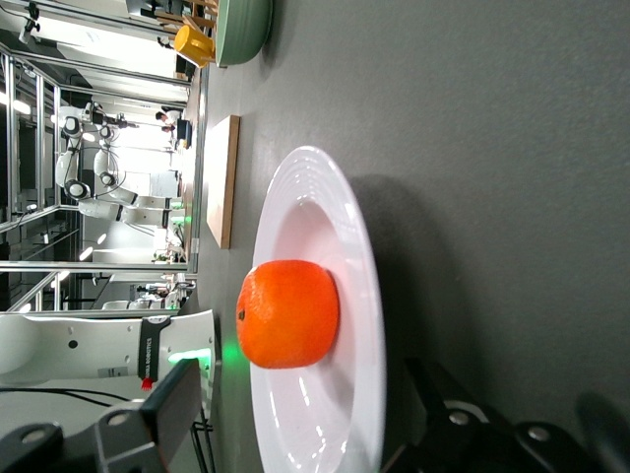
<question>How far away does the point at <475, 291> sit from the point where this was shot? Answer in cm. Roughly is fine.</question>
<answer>14 cm.</answer>
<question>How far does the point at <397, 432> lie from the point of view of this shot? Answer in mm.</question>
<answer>181 mm.</answer>
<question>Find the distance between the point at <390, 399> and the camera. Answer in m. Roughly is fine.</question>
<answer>0.19 m.</answer>
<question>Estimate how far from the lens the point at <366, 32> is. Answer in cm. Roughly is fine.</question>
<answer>23 cm.</answer>
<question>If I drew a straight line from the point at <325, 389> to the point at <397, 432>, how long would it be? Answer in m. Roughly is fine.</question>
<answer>0.06 m.</answer>
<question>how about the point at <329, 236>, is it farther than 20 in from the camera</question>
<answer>No.</answer>
